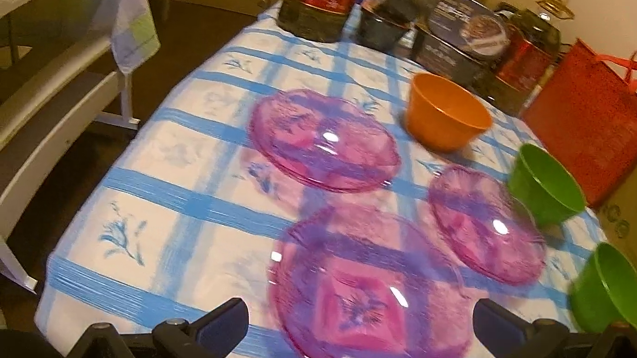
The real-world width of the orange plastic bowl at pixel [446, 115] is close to 115 mm.
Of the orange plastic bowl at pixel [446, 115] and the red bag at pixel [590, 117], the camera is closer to the orange plastic bowl.
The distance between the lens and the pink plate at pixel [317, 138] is 433 mm.
